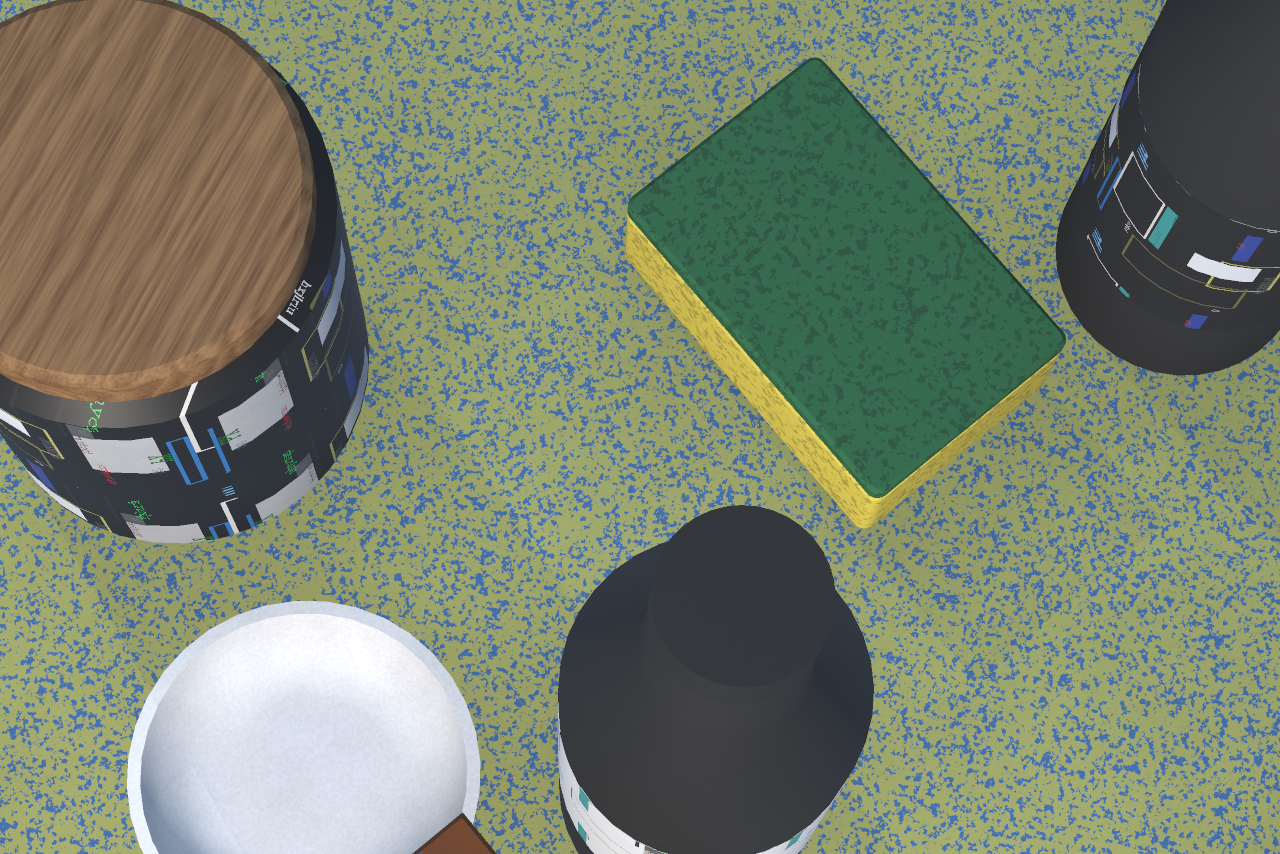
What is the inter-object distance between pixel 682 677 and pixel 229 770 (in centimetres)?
23.7

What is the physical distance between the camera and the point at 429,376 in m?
0.765

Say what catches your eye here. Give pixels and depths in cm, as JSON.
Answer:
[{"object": "bowl", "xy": [302, 739], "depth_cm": 73.9}, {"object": "jar", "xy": [168, 273], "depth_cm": 62.7}]

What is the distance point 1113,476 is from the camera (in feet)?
2.503

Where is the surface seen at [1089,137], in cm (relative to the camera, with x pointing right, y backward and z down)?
(11.0, -78.3, -7.1)

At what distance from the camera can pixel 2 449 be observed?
2.487 feet

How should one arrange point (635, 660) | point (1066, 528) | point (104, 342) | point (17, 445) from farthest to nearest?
point (1066, 528)
point (17, 445)
point (104, 342)
point (635, 660)

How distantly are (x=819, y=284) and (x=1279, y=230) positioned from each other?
11.7 centimetres

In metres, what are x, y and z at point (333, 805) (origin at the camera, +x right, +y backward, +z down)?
(-0.070, -0.736, 0.087)

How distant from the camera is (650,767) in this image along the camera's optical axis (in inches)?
22.97

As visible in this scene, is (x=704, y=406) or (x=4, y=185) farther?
(x=704, y=406)

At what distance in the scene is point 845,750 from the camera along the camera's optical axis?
1.962 ft

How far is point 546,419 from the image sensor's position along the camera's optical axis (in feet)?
2.503

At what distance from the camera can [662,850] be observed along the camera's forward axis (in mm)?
621

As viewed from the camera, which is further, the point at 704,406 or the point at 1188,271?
the point at 704,406

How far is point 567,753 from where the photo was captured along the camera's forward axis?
62.0 cm

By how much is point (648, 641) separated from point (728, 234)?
20.6cm

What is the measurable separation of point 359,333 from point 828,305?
107 millimetres
